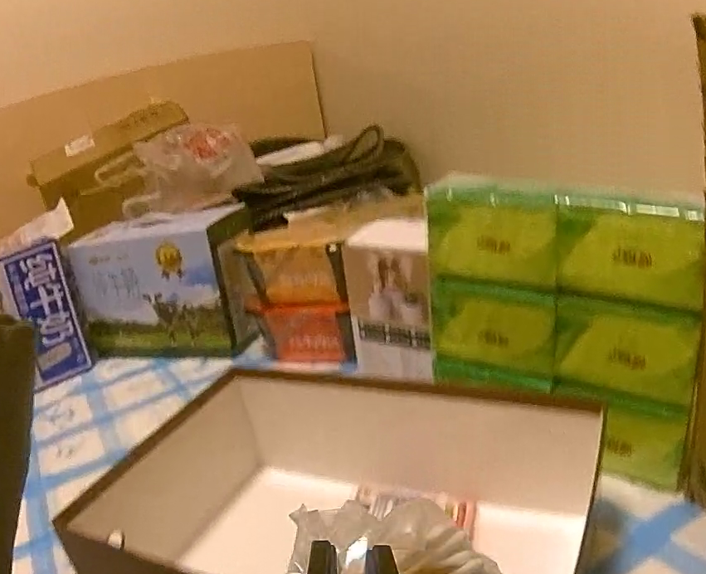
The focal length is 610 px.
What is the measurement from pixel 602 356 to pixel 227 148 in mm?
1071

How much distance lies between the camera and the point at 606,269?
1.600 ft

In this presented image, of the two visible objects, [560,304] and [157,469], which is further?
[560,304]

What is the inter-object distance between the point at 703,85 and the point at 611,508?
349 mm

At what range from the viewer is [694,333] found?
0.445m

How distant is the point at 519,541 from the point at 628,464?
0.133 m

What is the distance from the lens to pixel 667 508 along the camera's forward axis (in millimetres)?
458

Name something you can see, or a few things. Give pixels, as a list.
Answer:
- crinkly clear wrapper [351, 558]
- open box [586, 466]

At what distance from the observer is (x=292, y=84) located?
1865 millimetres

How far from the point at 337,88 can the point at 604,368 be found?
4.895ft

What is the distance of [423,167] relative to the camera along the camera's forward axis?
158.3 centimetres

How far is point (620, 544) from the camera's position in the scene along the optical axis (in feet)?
1.414

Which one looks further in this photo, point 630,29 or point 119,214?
point 119,214

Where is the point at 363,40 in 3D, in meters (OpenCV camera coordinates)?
(0.030, -0.686, 1.626)

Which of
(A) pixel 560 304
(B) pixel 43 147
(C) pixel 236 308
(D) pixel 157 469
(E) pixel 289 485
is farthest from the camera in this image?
(B) pixel 43 147

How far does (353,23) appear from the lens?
5.369 feet

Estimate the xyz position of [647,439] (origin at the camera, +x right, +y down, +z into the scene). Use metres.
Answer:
(0.259, 0.124, 0.490)

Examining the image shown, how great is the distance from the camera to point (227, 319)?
88.3 centimetres
